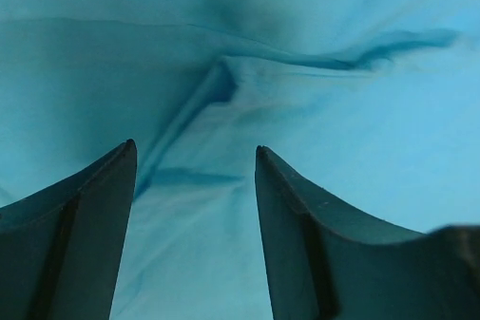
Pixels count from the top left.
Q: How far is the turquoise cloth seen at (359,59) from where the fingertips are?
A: 91 millimeters
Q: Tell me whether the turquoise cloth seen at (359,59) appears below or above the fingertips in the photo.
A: above
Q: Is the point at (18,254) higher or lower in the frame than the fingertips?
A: lower
